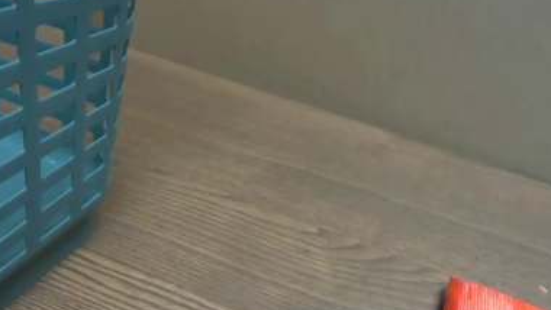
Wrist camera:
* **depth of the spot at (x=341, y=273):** 36.2 centimetres
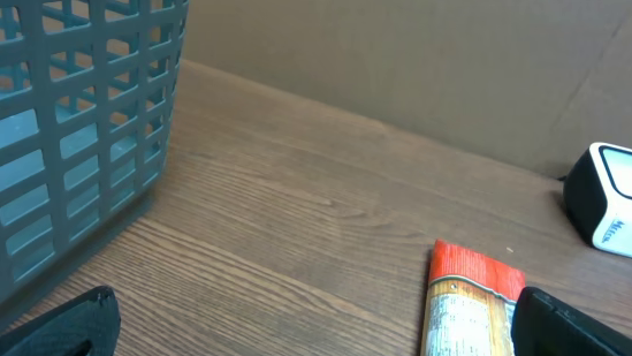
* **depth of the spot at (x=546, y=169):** 58.8 centimetres
